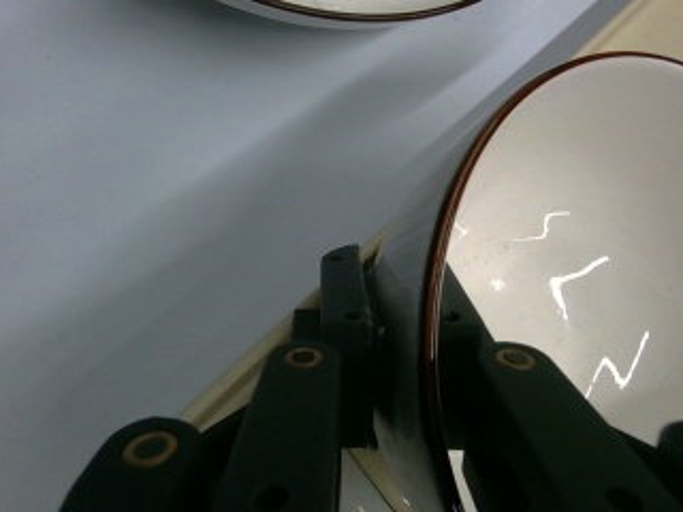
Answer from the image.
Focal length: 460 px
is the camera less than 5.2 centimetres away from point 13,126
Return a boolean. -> false
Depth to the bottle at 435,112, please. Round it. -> I don't see the bottle anywhere in the frame.
